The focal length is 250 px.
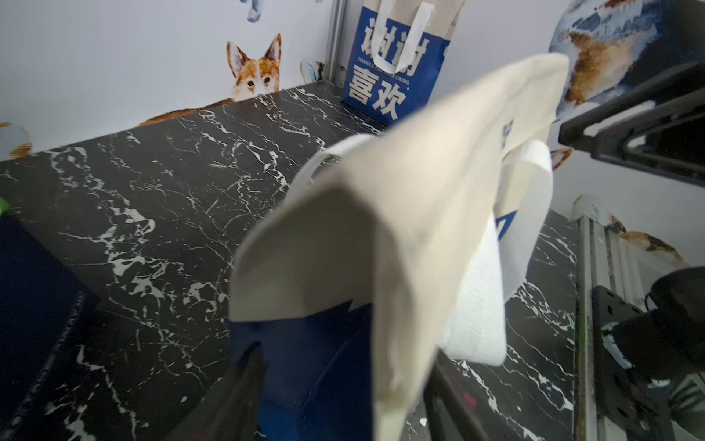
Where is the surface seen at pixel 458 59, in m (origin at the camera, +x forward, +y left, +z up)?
(0.554, -0.256, 0.329)

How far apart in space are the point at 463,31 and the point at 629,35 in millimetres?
263

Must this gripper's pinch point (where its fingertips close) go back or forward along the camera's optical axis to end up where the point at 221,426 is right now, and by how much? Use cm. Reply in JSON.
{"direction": "back", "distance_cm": 3.3}

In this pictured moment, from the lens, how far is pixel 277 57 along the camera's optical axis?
0.58 meters

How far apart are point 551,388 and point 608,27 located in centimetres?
53.5

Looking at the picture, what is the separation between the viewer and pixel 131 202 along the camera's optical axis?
1.014ft

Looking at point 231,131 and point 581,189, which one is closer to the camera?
point 231,131

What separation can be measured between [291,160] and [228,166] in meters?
0.10

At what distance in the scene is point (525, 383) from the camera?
0.925 feet

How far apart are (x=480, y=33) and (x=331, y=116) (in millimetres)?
351

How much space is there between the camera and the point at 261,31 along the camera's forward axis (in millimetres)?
523

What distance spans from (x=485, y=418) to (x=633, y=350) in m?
0.41

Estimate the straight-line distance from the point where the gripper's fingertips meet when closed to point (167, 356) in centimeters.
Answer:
20.9

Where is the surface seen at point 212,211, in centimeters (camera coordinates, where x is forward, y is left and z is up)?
(32.8, 17.7, 0.5)

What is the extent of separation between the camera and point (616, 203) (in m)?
0.50

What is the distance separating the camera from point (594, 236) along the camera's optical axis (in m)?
0.50

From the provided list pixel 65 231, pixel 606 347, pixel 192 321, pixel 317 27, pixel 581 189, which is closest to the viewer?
pixel 192 321

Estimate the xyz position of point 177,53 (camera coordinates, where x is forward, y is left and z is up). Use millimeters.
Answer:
(424, 288, 261)

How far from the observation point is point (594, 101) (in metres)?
0.46

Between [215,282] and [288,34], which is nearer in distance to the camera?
[215,282]

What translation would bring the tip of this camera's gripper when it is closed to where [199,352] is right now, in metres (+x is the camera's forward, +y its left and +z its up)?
(0.129, 0.133, -0.067)

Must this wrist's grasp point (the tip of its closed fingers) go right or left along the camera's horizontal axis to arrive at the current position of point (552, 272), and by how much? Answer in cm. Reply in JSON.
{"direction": "right", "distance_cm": 34.4}

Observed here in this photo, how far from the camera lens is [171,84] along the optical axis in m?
0.44

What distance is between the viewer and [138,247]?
0.28 m

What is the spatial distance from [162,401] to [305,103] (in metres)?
0.55

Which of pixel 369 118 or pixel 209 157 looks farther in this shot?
pixel 369 118

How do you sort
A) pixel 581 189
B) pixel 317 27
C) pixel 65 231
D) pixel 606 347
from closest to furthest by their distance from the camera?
pixel 65 231, pixel 606 347, pixel 581 189, pixel 317 27
